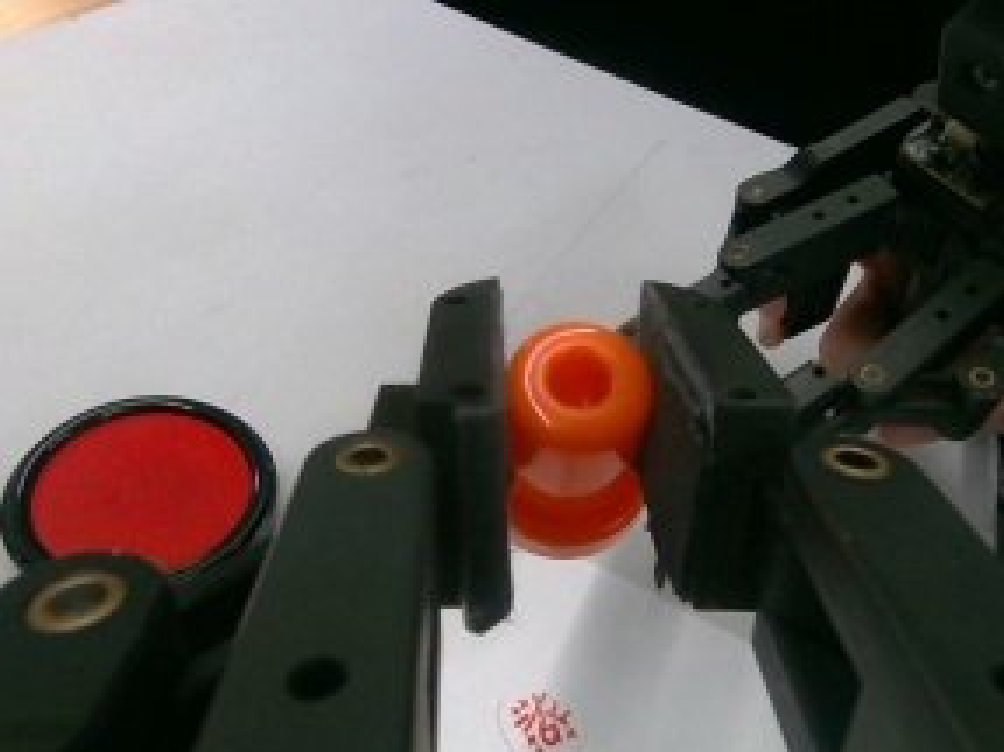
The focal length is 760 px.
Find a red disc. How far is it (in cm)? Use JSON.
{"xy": [145, 491], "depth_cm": 20.7}
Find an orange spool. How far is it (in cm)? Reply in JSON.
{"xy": [575, 372], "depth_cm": 10.2}
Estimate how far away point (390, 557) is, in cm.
6.3
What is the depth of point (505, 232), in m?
0.344
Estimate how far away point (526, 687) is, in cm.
20.4
